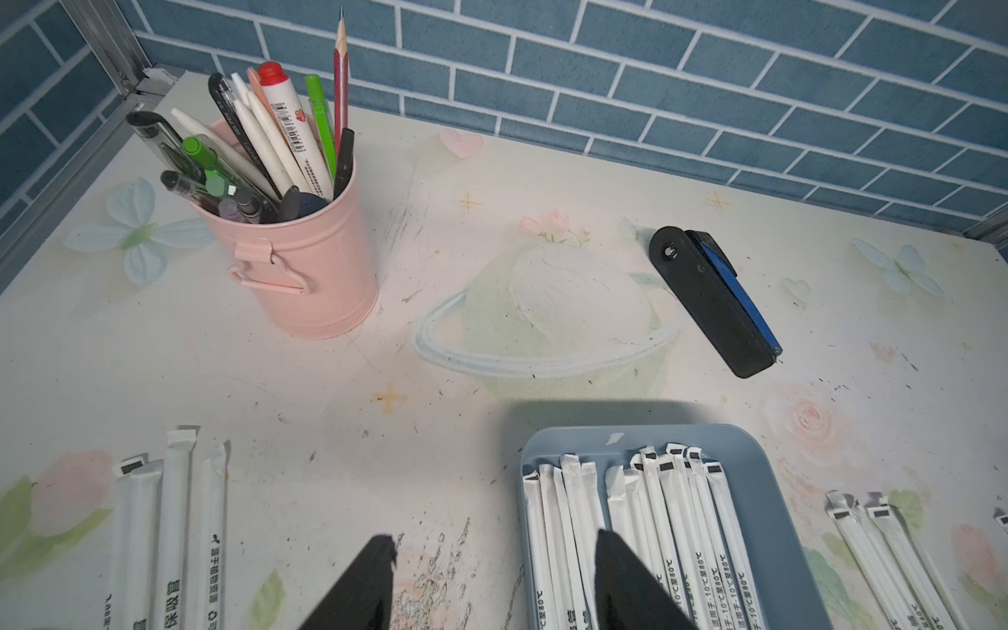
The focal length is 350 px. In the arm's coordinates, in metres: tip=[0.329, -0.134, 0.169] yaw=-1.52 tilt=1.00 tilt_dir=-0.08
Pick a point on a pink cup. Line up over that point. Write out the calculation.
Pink cup: pixel (306, 272)
Where the gripper would land: (444, 545)
Gap right in the picture ≈ -0.100 m
Gap up in the picture ≈ 0.138 m
Picture right, in the arm's axes = (cos(yaw), sin(yaw)) = (cos(-1.52), sin(-1.52)) = (0.051, -0.999)
Picture up, in the arm's axes = (-sin(yaw), cos(yaw)) = (0.999, 0.051)
Move = gap right × picture right + gap up × picture up = -0.100 × (0.051, -0.999) + 0.138 × (0.999, 0.051) = (0.133, 0.107) m
Target = tip + move = (0.329, -0.134) + (0.133, 0.107) = (0.462, -0.027) m
Distance to move = √(0.133² + 0.107²) = 0.171 m
Lined up already (within 0.02 m)? 0.171 ≥ 0.02, so no
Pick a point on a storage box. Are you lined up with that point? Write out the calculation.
Storage box: pixel (764, 469)
Where the gripper would land: (444, 545)
Gap right in the picture ≈ 0.234 m
Gap up in the picture ≈ 0.045 m
Picture right, in the arm's axes = (cos(yaw), sin(yaw)) = (cos(-1.52), sin(-1.52)) = (0.051, -0.999)
Picture up, in the arm's axes = (-sin(yaw), cos(yaw)) = (0.999, 0.051)
Move = gap right × picture right + gap up × picture up = 0.234 × (0.051, -0.999) + 0.045 × (0.999, 0.051) = (0.057, -0.231) m
Target = tip + move = (0.329, -0.134) + (0.057, -0.231) = (0.386, -0.365) m
Distance to move = √(0.057² + (-0.231)²) = 0.238 m
Lined up (within 0.02 m)? 0.238 ≥ 0.02, so no
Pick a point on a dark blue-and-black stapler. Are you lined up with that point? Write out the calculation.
Dark blue-and-black stapler: pixel (714, 306)
Where the gripper would land: (444, 545)
Gap right in the picture ≈ 0.246 m
Gap up in the picture ≈ 0.187 m
Picture right, in the arm's axes = (cos(yaw), sin(yaw)) = (cos(-1.52), sin(-1.52)) = (0.051, -0.999)
Picture up, in the arm's axes = (-sin(yaw), cos(yaw)) = (0.999, 0.051)
Move = gap right × picture right + gap up × picture up = 0.246 × (0.051, -0.999) + 0.187 × (0.999, 0.051) = (0.199, -0.236) m
Target = tip + move = (0.329, -0.134) + (0.199, -0.236) = (0.528, -0.370) m
Distance to move = √(0.199² + (-0.236)²) = 0.309 m
Lined up (within 0.02 m)? 0.309 ≥ 0.02, so no
